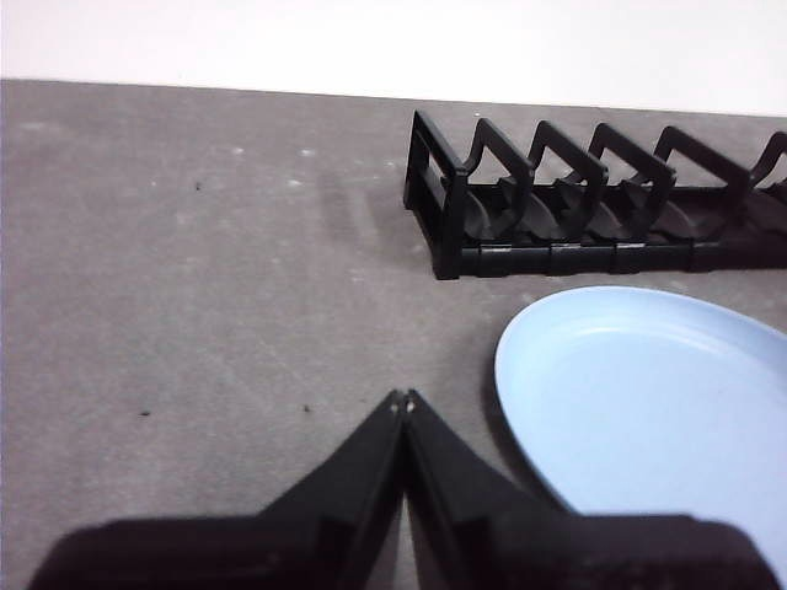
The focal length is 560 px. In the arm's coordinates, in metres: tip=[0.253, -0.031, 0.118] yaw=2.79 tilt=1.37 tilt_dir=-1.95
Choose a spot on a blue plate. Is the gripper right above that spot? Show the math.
Blue plate: pixel (647, 411)
Going straight down, the gripper lands: below the picture
Gap right in the picture ≈ 0.141 m
Gap up in the picture ≈ 0.118 m
Picture right, in the arm's axes = (cos(yaw), sin(yaw)) = (cos(2.79), sin(2.79)) = (-0.939, 0.344)
Picture up, in the arm's axes = (-sin(yaw), cos(yaw)) = (-0.344, -0.939)
Move = gap right × picture right + gap up × picture up = 0.141 × (-0.939, 0.344) + 0.118 × (-0.344, -0.939) = (-0.173, -0.062) m
Goal = tip + move = (0.253, -0.031) + (-0.173, -0.062) = (0.080, -0.093) m
Length of the move = √((-0.173)² + (-0.062)²) = 0.184 m
Lined up (within 0.02 m)? 0.184 ≥ 0.02, so no
